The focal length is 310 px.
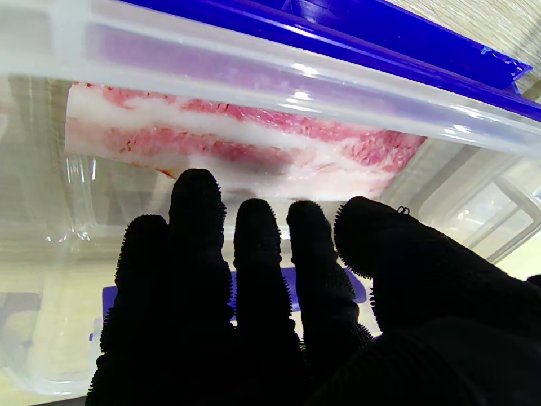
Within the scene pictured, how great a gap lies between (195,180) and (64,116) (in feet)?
0.163

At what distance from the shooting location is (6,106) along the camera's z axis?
104 millimetres

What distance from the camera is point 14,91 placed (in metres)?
0.101

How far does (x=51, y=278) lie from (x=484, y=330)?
0.659 feet

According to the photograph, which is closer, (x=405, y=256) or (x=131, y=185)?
(x=405, y=256)

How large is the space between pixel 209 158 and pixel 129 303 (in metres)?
0.061

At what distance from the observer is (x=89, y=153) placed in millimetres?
122

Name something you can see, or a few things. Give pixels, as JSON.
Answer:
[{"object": "bacon", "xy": [252, 143]}]

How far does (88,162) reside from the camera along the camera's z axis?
0.127 m

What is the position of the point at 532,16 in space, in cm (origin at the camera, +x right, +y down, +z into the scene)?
(11.7, -8.3, 13.0)

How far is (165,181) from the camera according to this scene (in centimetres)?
13.7

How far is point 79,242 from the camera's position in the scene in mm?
159

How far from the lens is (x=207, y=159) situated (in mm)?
129

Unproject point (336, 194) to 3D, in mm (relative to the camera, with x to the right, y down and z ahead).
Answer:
(35, -4, 160)

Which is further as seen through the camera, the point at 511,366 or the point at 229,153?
the point at 229,153

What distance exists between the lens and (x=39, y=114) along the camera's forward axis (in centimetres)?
10.8

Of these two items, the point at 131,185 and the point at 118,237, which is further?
the point at 118,237

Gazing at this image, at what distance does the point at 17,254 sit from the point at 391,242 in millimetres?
173
